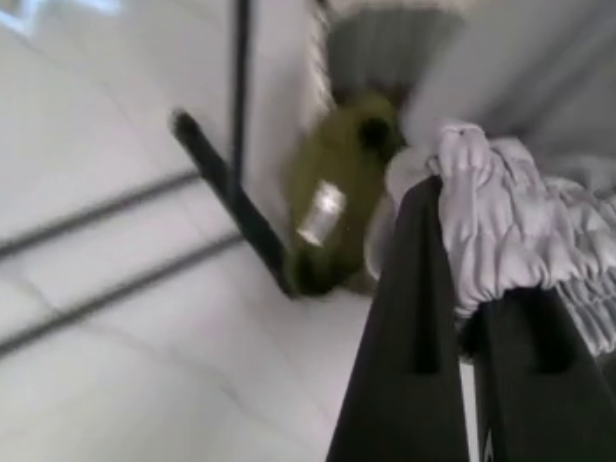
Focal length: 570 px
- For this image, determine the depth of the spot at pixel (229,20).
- 124.9 cm.
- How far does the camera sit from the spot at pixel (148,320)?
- 89.4 cm.
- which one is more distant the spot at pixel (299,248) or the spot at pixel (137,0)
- The spot at pixel (137,0).
